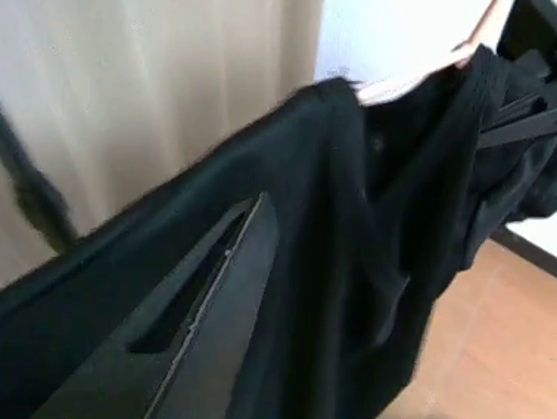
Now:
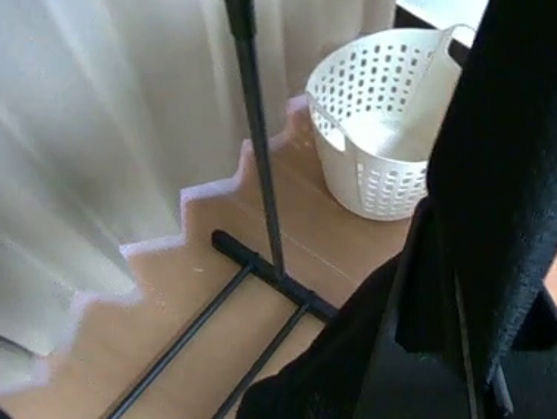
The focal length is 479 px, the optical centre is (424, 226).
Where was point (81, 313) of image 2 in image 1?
out of view
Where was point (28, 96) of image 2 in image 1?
out of view
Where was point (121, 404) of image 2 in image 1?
out of view
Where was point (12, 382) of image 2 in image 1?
out of view
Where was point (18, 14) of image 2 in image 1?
out of view
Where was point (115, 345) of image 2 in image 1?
out of view
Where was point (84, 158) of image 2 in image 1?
out of view
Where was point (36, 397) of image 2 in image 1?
out of view
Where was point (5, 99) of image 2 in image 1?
out of view
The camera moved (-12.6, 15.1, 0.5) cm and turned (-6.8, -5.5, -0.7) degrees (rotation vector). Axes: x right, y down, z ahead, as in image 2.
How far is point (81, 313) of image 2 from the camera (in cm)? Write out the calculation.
In image 1: out of view, so can't triangulate
Estimated depth ≈ 101.5 cm
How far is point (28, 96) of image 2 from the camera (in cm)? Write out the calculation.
In image 1: out of view, so can't triangulate
Estimated depth ≈ 62.8 cm
